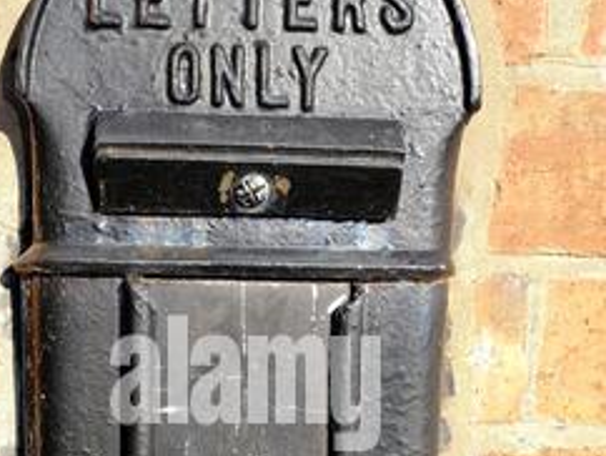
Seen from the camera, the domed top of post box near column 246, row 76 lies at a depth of 0.765 meters.
